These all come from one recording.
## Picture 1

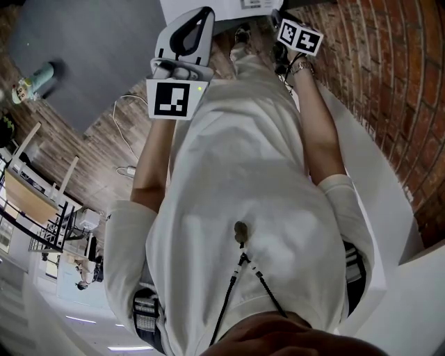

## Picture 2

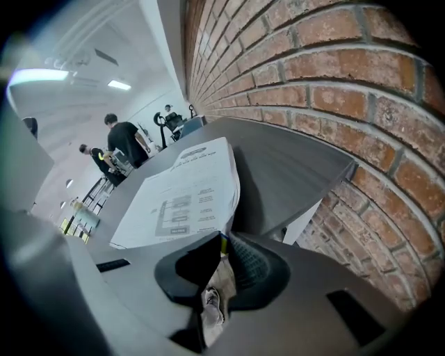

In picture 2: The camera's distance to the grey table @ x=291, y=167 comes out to 6.0 in.
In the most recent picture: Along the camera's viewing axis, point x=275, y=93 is 8.5 in out.
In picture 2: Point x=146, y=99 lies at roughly 119.4 in from the camera.
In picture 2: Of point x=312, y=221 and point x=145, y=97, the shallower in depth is point x=312, y=221.
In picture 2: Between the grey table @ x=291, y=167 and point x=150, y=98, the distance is 210.2 in.
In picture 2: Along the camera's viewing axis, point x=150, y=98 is 121.3 in out.
